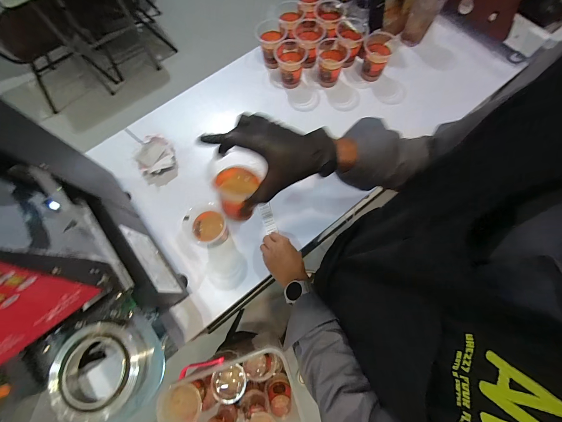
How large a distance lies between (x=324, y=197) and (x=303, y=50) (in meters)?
0.418

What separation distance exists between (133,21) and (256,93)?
1521 mm

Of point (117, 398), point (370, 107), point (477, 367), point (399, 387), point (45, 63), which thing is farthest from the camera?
point (45, 63)

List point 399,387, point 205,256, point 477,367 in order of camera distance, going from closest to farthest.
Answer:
point 477,367, point 399,387, point 205,256

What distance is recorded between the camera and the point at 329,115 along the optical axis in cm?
75.1

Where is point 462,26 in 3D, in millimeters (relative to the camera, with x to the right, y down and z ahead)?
(562, -570, 782)

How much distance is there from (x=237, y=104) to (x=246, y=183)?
1.447 ft

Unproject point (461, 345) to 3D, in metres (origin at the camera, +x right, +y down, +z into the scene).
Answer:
(0.146, 0.108, 0.204)

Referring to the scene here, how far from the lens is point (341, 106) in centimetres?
74.5

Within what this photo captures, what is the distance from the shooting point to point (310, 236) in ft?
2.106

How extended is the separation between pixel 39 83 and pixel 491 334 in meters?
2.685

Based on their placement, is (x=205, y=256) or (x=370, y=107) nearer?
(x=205, y=256)

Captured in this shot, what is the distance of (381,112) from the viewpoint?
0.751m

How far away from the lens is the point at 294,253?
532 millimetres

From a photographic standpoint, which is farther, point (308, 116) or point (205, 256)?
point (308, 116)

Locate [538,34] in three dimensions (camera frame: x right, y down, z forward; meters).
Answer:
(0.704, -0.482, 0.693)

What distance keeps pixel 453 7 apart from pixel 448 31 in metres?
0.060

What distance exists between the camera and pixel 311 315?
448 millimetres

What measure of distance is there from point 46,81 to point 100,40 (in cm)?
54.6

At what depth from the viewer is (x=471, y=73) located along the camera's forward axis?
76.3 cm

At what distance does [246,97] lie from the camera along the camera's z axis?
0.743m

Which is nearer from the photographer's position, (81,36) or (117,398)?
(117,398)

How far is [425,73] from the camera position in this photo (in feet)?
2.558
